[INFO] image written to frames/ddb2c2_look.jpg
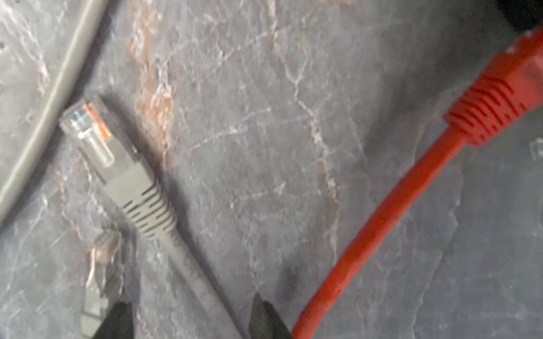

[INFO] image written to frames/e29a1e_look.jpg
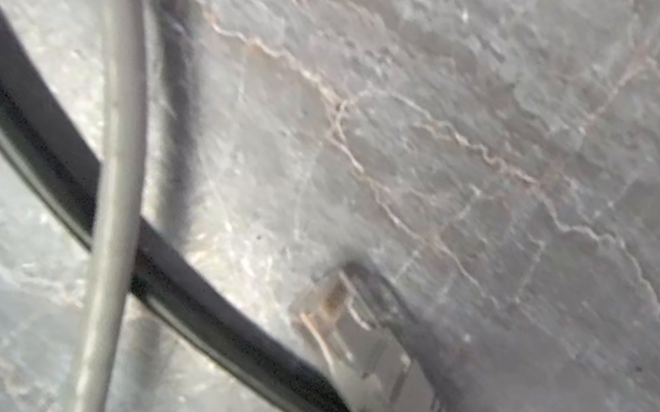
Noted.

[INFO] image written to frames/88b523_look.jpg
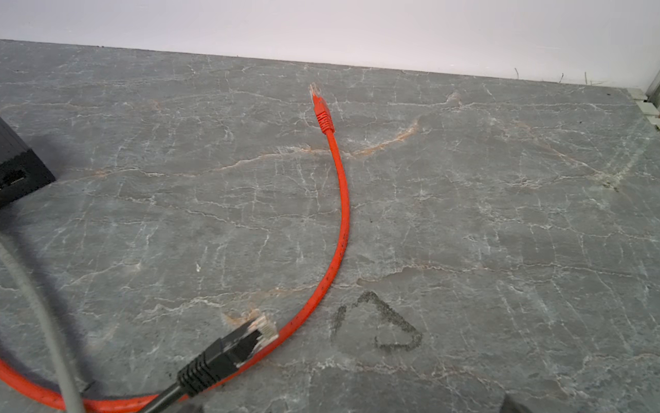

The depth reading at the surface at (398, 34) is 40cm.
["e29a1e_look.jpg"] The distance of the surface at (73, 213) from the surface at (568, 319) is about 9cm.
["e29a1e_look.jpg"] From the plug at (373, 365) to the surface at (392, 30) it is 5cm.
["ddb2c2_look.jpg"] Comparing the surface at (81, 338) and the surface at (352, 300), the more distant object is the surface at (352, 300).
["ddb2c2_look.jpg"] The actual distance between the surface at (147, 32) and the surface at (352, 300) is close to 12cm.
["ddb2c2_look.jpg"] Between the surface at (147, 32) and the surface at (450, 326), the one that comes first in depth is the surface at (147, 32).
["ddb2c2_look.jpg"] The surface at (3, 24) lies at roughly 7cm from the camera.
